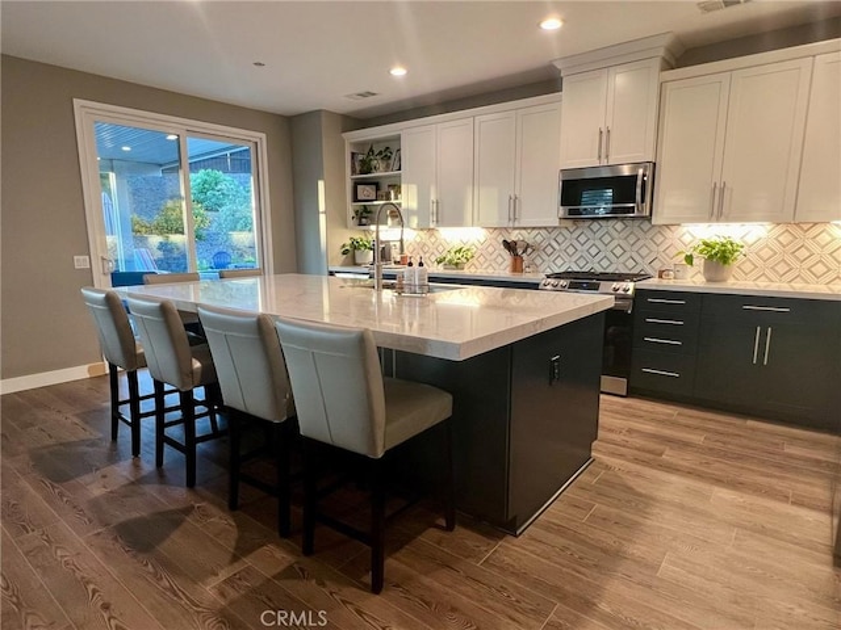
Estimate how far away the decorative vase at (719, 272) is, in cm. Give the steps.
Edge pixels: (702, 271), (732, 271)
Physical size ≈ 22.8 cm
Apparent size = 732 − 702 = 30 px
Focal length ≈ 470 px
Depth = focal length × physical size ÷ apparent size = 470 × 22.8 ÷ 30 = 357.2 cm
